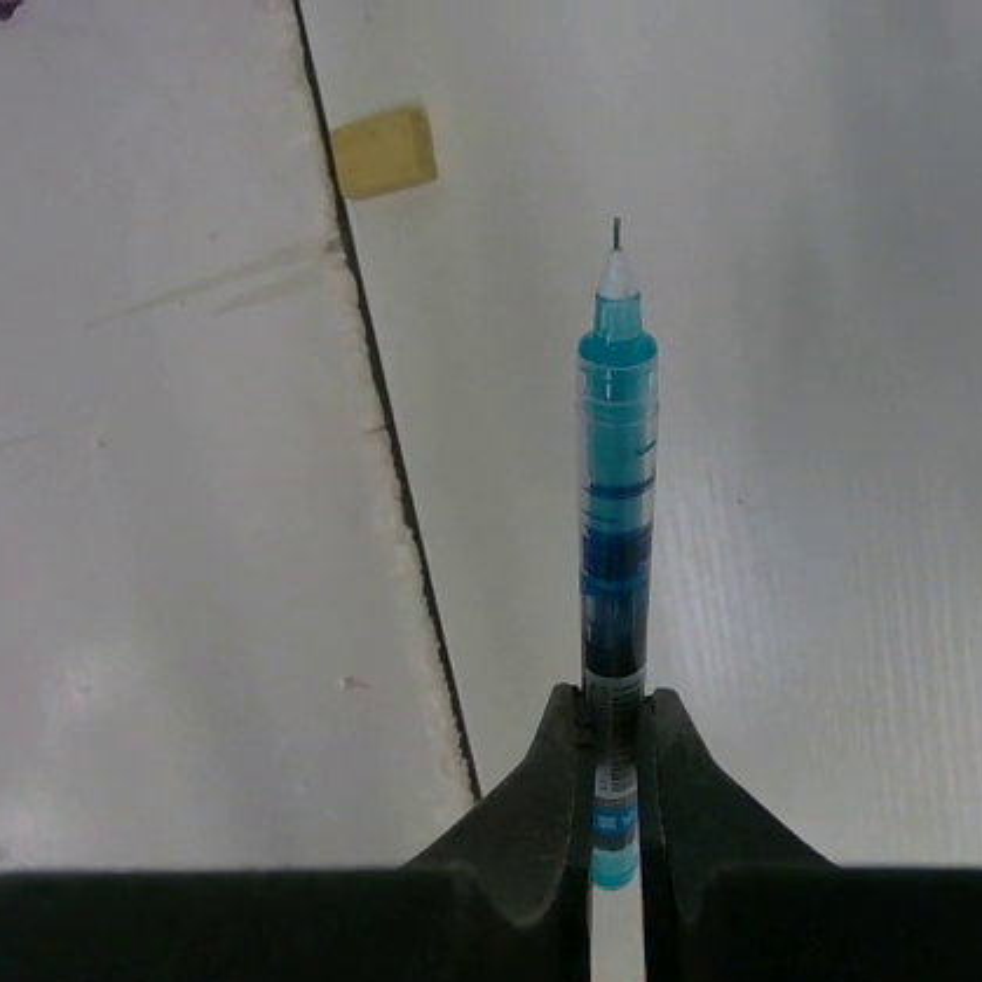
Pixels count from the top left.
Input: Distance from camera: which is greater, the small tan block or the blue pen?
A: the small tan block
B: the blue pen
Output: A
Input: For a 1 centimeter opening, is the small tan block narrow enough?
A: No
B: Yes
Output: A
